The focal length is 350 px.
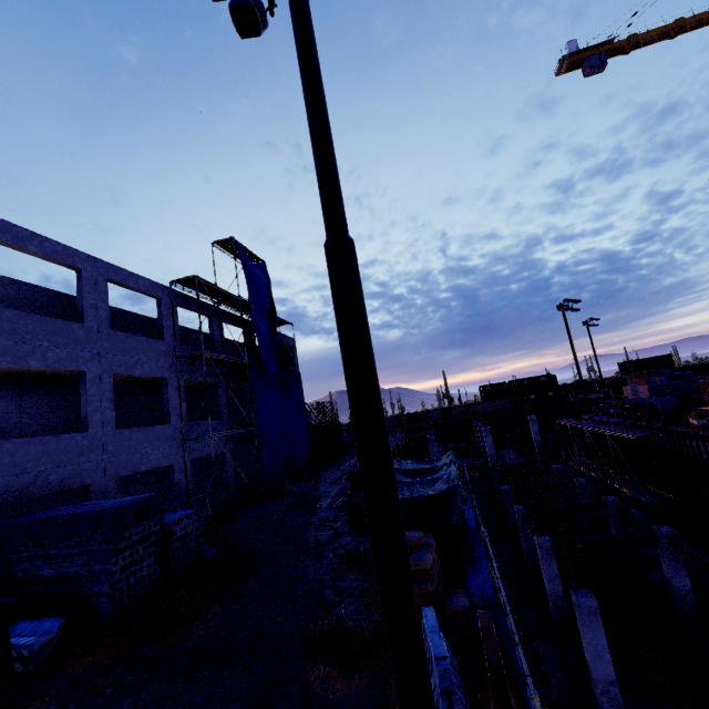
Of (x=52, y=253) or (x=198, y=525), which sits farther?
(x=52, y=253)

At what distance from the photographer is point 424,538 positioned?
733 cm

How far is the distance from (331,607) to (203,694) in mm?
2666

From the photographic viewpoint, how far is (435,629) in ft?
16.1

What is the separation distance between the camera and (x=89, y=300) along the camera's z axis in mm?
13695

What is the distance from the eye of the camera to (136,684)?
6258 millimetres

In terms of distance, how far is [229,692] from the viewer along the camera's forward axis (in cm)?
570

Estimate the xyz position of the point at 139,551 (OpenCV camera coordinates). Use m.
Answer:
(-5.47, 4.99, 9.00)

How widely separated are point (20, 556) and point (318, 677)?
846 centimetres

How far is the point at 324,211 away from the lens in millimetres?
3834

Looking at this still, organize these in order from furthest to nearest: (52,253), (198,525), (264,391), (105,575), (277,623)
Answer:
(264,391)
(52,253)
(198,525)
(105,575)
(277,623)

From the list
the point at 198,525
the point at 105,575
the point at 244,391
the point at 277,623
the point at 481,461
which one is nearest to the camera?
the point at 277,623

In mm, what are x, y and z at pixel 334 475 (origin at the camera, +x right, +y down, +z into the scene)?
(-1410, 8346, 24391)

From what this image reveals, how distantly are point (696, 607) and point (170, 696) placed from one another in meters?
20.3

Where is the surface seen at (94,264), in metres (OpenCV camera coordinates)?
(-10.44, -3.63, 14.24)

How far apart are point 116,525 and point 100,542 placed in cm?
49

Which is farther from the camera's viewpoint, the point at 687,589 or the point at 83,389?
the point at 687,589

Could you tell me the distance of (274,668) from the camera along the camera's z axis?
6062 mm

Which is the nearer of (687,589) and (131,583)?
(131,583)

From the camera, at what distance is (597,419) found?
30953mm

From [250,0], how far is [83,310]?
487 inches

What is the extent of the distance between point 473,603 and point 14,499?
12.5 meters

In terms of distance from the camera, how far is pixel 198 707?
5465 millimetres
